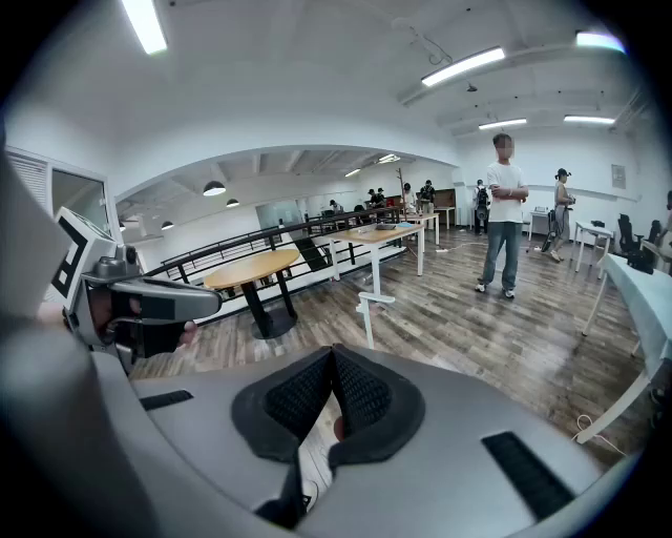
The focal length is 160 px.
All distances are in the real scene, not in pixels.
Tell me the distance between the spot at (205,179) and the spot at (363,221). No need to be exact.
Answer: around 5.9 meters
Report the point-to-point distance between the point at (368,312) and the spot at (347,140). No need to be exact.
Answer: around 2.8 meters
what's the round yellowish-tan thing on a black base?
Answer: it's a small round table.
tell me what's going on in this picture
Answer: it's a fisheye view past a grey gripper into a bright white room with a wood-look floor, some tables and several people standing around.
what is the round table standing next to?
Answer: a dark railing
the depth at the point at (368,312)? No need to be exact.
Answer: around 0.5 meters
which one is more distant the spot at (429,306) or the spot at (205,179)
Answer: the spot at (205,179)
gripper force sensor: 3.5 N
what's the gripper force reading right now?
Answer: 3.5 N
